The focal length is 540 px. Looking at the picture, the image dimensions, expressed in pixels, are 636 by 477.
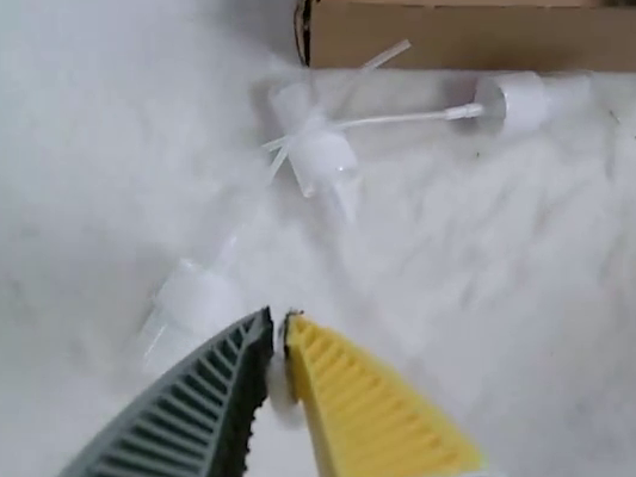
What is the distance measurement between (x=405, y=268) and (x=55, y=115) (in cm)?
13.0

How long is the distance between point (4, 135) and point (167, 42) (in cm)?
6.3

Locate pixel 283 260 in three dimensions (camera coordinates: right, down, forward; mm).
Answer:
(-12, 8, 186)

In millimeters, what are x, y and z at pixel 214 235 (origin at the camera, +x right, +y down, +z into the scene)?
(-36, -1, 184)

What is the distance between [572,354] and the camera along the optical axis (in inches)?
7.82

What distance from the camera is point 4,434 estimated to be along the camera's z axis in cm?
18.5

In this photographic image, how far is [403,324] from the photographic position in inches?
7.53

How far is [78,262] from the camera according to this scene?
18.3 centimetres

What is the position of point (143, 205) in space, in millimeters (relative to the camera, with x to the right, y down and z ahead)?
(-60, -11, 183)

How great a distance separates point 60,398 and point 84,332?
24 millimetres

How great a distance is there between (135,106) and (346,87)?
0.072 metres

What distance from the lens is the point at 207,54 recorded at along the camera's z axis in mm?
182

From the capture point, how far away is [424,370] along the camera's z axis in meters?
0.193

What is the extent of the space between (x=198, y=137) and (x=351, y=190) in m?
0.056

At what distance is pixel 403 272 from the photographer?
190mm

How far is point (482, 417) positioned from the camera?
19.7 cm

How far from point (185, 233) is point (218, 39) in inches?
2.65

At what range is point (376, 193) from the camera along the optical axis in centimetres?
18.7
